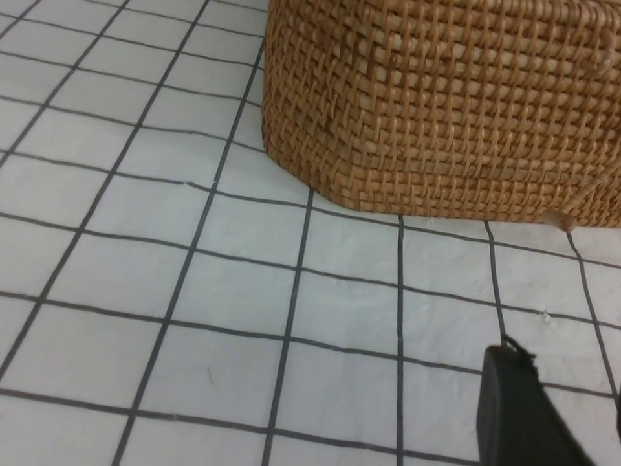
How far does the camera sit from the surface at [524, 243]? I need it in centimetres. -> approx. 30.3 centimetres
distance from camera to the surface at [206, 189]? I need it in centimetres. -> approx. 29.1 centimetres
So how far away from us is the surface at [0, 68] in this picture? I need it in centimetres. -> approx. 32.9 centimetres
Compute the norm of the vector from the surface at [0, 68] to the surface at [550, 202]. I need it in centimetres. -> approx. 30.3 centimetres
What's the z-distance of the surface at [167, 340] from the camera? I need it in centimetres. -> approx. 23.0 centimetres
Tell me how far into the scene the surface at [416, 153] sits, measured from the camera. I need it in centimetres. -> approx. 27.4 centimetres
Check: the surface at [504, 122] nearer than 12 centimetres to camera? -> no
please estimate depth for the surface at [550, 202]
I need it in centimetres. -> approx. 30.3 centimetres
